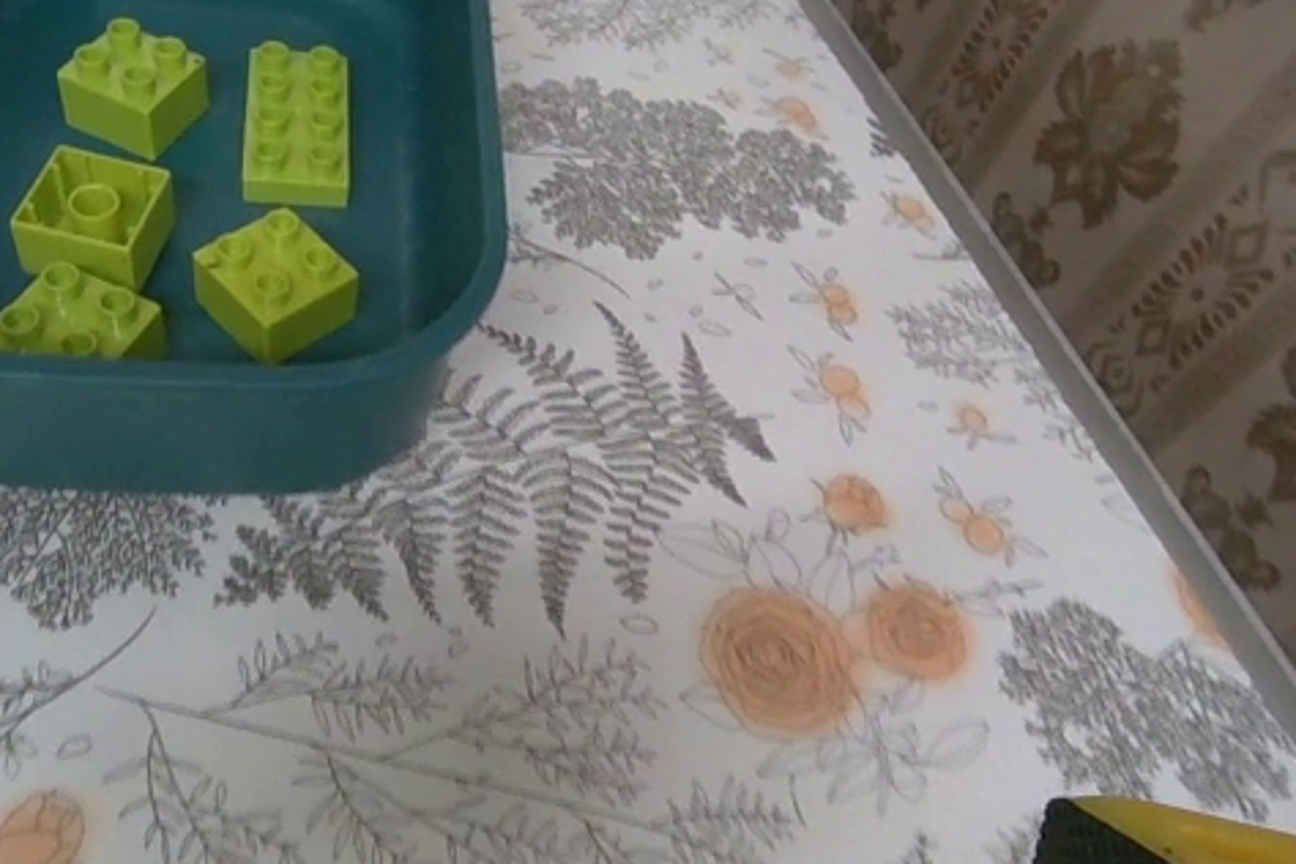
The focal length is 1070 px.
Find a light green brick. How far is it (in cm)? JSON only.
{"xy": [97, 211], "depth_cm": 29.2}
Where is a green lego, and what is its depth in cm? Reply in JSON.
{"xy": [272, 285], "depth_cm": 27.9}
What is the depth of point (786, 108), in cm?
40.2
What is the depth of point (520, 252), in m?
0.334
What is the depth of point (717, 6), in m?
0.434
